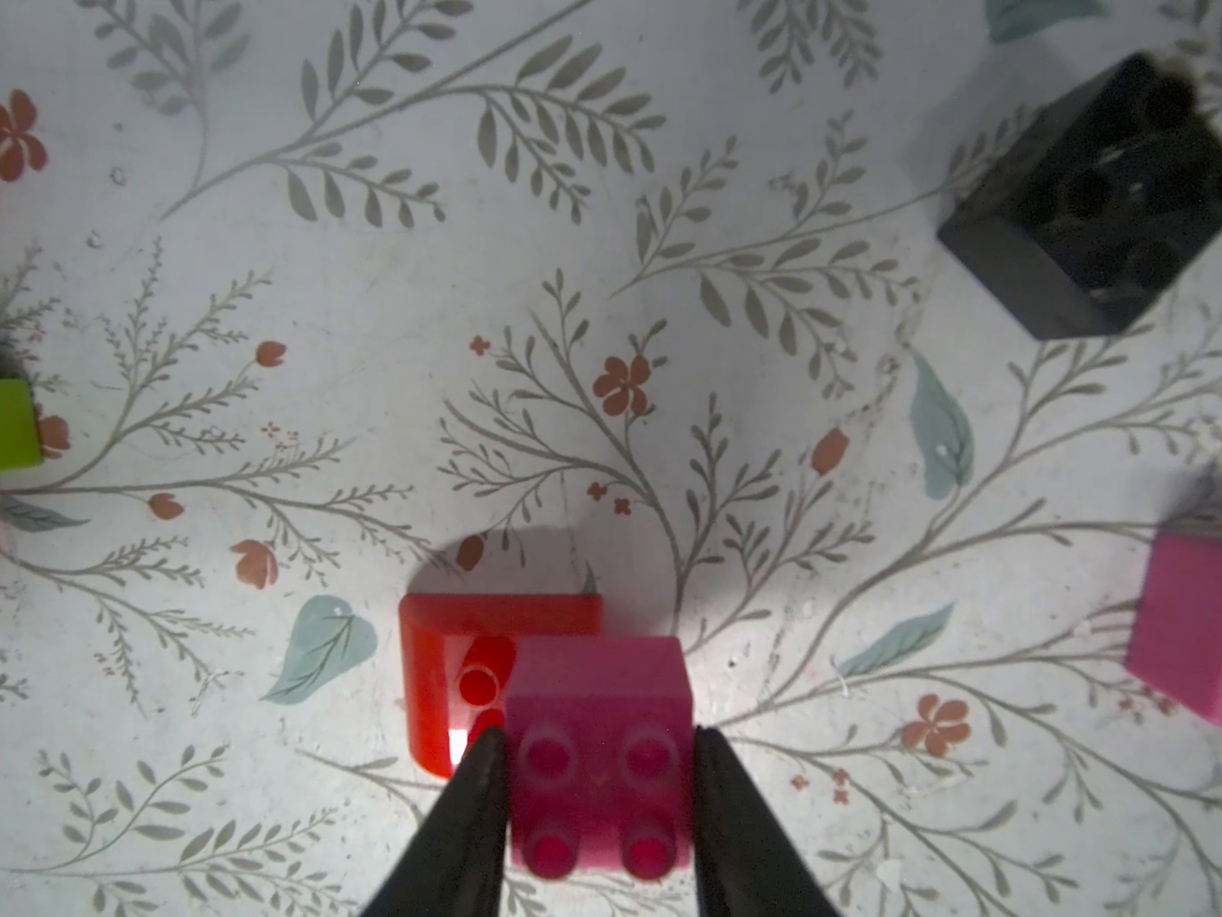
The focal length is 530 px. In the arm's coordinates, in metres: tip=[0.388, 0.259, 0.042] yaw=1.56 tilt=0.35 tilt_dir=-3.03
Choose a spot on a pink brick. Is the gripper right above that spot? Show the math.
Pink brick: at (599, 689)
Going straight down, the gripper lands at: (610, 759)
Offset right in the picture: about -0.001 m
Offset up in the picture: about 0.016 m
Picture right, in the arm's axes = (cos(yaw), sin(yaw)) = (cos(1.56), sin(1.56)) = (0.011, 1.000)
Picture up, in the arm's axes = (-sin(yaw), cos(yaw)) = (-1.000, 0.011)
Move = offset right * picture right + offset up * picture up = -0.001 * (0.011, 1.000) + 0.016 * (-1.000, 0.011) = (-0.016, -0.001) m
Goal = tip + move = (0.388, 0.259) + (-0.016, -0.001) = (0.372, 0.258) m
Length of the move = sqrt((-0.016)^2 + (-0.001)^2) = 0.016 m
Lined up (within 0.02 m)? 0.016 < 0.02, so yes
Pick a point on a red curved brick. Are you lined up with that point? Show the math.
Red curved brick: at (439, 673)
Going straight down, the gripper lands at: (610, 759)
Offset right in the picture: about -0.038 m
Offset up in the picture: about 0.005 m
Picture right, in the arm's axes = (cos(yaw), sin(yaw)) = (cos(1.56), sin(1.56)) = (0.011, 1.000)
Picture up, in the arm's axes = (-sin(yaw), cos(yaw)) = (-1.000, 0.011)
Move = offset right * picture right + offset up * picture up = -0.038 * (0.011, 1.000) + 0.005 * (-1.000, 0.011) = (-0.005, -0.038) m
Goal = tip + move = (0.388, 0.259) + (-0.005, -0.038) = (0.383, 0.221) m
Length of the move = sqrt((-0.005)^2 + (-0.038)^2) = 0.038 m
Lined up (within 0.02 m)? 0.038 >= 0.02, so no
